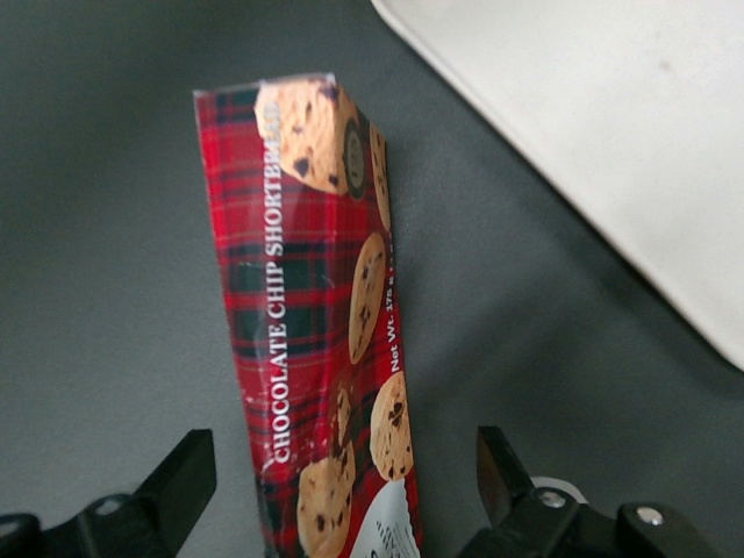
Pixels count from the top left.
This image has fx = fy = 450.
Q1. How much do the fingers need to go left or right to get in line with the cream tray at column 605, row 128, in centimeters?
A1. Right 10.9 cm.

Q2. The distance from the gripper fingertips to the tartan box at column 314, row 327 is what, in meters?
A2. 0.060 m.

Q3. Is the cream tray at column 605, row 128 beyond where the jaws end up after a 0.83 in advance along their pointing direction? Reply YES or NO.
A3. YES.

